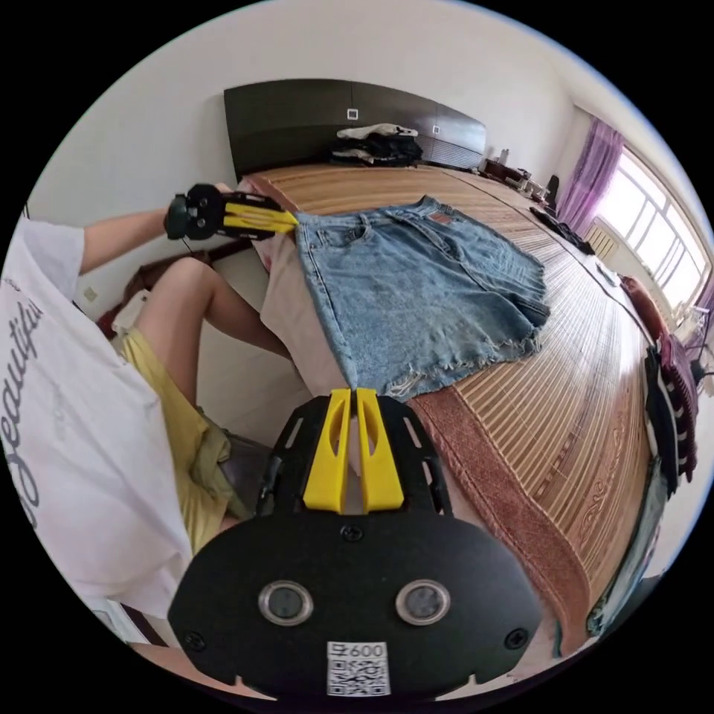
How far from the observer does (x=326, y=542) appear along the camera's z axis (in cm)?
4.1

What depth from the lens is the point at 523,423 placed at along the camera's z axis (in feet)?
0.721

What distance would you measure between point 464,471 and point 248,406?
0.949m

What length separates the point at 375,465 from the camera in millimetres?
69

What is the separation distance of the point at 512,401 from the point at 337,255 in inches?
15.08

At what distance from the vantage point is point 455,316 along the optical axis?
30.9 cm

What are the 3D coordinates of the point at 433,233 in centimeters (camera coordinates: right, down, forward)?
(18.3, -31.0, 41.9)

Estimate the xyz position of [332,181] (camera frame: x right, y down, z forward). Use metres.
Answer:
(-0.105, -0.792, 0.696)

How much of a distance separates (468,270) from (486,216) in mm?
553

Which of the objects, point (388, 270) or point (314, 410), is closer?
point (314, 410)

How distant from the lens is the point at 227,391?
36.44 inches

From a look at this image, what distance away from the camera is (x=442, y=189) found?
0.761 meters

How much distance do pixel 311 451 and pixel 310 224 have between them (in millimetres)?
502

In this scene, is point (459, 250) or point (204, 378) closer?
point (459, 250)

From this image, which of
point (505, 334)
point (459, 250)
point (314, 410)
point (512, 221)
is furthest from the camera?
point (512, 221)

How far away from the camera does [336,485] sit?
0.062 m

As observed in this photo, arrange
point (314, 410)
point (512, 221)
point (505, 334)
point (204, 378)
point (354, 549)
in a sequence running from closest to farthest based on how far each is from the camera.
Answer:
point (354, 549) < point (314, 410) < point (505, 334) < point (512, 221) < point (204, 378)

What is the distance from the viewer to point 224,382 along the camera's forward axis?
0.948 meters

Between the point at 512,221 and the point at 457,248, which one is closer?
the point at 457,248

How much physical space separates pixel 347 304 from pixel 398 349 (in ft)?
0.346

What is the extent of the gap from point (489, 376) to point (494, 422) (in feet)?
0.217

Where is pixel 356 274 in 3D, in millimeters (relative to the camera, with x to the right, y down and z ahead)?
(-1, -155, 342)

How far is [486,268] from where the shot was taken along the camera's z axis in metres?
0.393
